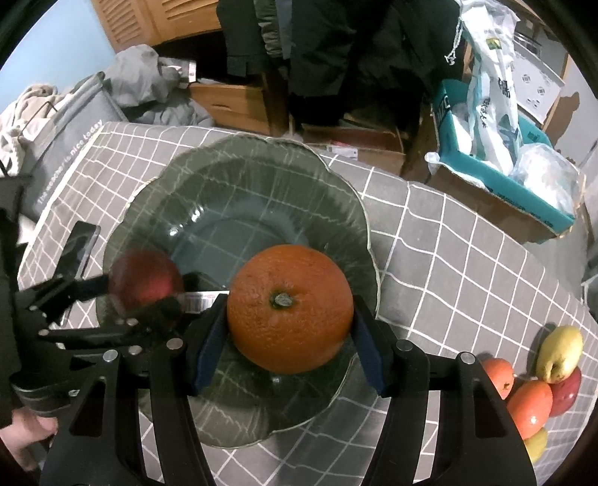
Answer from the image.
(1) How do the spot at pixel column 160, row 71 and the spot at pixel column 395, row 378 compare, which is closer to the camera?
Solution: spot at pixel column 395, row 378
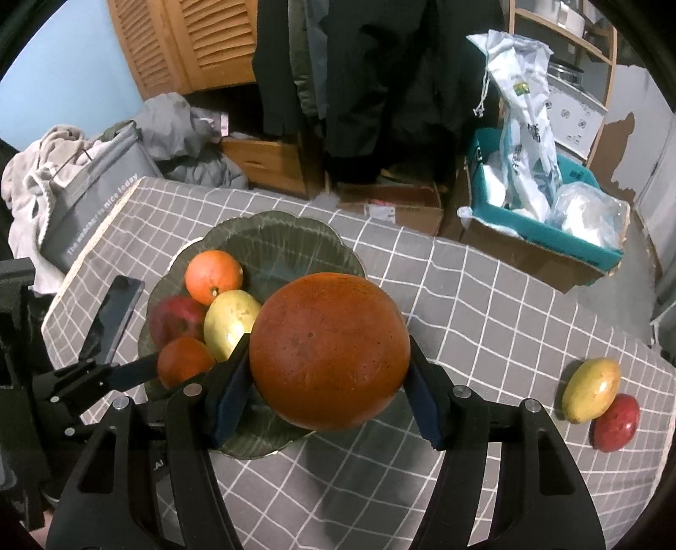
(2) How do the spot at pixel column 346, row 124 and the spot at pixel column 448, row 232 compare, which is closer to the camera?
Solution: spot at pixel column 346, row 124
